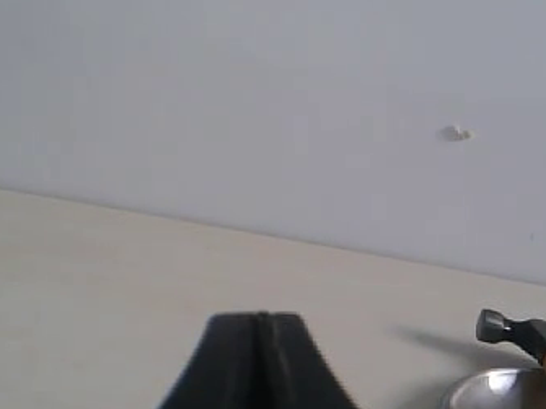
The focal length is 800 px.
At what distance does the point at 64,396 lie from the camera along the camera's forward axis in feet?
1.529

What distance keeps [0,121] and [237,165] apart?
20.7cm

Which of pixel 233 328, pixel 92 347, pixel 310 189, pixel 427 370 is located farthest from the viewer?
pixel 310 189

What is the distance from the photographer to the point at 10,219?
2.164 feet

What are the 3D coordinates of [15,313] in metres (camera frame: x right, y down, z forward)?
(-0.170, 0.072, 0.534)

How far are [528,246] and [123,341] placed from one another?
37.1cm

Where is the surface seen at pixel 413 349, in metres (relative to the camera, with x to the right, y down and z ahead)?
(0.099, 0.103, 0.581)

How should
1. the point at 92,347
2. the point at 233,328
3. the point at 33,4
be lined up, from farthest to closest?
the point at 33,4, the point at 92,347, the point at 233,328

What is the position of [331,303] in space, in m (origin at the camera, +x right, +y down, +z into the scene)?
(0.045, 0.076, 0.621)

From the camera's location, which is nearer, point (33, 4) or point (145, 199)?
point (33, 4)

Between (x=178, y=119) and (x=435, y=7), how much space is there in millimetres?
229

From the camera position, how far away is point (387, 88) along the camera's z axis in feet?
2.141

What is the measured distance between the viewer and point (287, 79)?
65.4 cm

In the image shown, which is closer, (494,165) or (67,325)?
(67,325)

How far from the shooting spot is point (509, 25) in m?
0.625

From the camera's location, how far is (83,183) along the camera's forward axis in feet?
2.315

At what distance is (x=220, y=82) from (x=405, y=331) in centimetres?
24.7

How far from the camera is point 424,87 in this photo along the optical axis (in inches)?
25.60

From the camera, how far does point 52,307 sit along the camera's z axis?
0.550 m

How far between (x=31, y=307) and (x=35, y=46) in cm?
23.0

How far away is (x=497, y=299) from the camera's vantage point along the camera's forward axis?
0.679m

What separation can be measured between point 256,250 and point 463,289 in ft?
0.582
